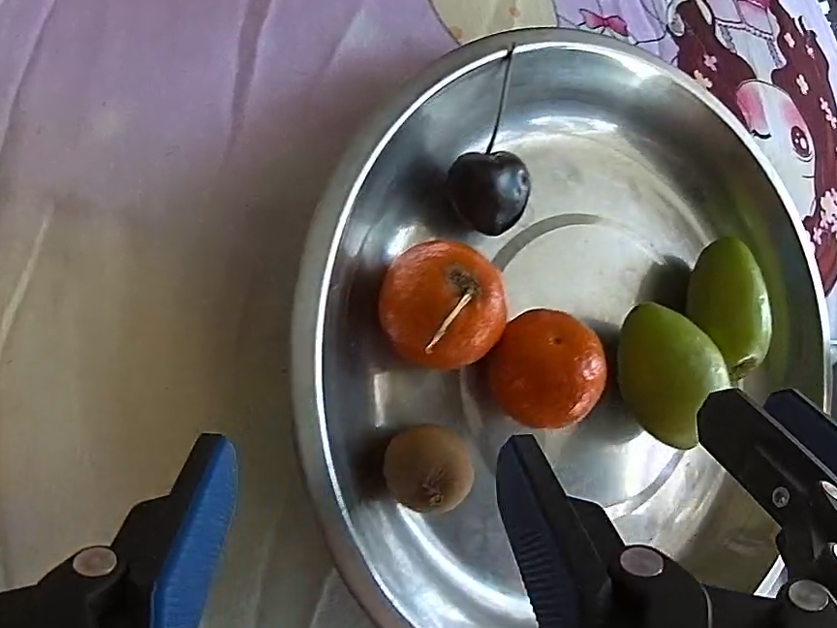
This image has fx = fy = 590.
With the steel bowl at (642, 166) as the reference, the cartoon-printed pink cloth at (136, 113) lies to the left in the picture.
If the robot picked up the tangerine at (443, 298), it would carry it to the steel bowl at (642, 166) by moving it to the right in the frame.
Vertical direction in the photo, the tangerine at (443, 298) to the cartoon-printed pink cloth at (136, 113): up.
Toward the steel bowl at (642, 166), the tangerine at (443, 298) must move in the image in this vertical direction: up.
